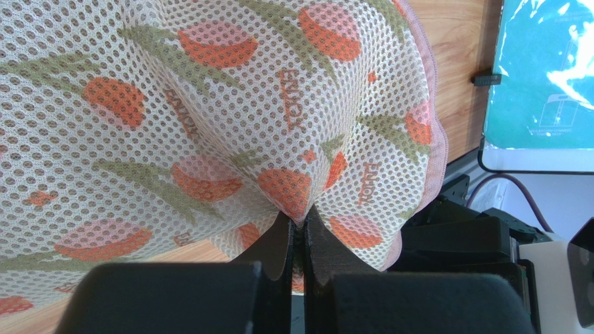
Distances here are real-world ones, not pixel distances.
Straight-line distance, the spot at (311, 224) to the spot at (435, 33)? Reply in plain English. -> approx 30.8 cm
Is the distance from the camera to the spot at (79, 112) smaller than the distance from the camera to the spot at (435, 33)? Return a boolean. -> true
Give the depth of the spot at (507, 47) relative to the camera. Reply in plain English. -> Roughly 37.0 cm from the viewpoint.
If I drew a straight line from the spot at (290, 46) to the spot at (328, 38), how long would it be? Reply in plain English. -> That's roughly 1.5 cm.
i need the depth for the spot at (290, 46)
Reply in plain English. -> Approximately 10.7 cm.
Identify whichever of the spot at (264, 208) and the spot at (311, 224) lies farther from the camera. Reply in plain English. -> I think the spot at (264, 208).
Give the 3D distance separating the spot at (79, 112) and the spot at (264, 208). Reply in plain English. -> 7.7 cm
